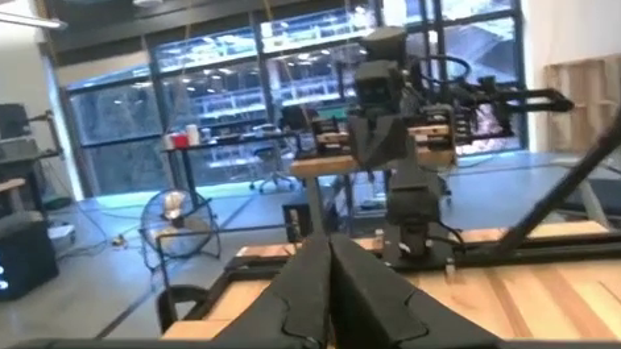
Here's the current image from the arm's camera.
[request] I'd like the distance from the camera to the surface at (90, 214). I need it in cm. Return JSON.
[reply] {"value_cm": 466.8}
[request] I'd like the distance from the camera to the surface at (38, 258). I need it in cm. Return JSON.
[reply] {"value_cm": 325.5}
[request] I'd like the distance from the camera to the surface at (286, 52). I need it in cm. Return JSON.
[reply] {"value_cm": 456.6}
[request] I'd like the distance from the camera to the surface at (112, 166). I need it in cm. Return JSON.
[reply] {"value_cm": 510.4}
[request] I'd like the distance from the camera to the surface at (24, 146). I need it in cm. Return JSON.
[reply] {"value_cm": 384.3}
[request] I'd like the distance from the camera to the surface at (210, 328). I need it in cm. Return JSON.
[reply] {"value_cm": 59.3}
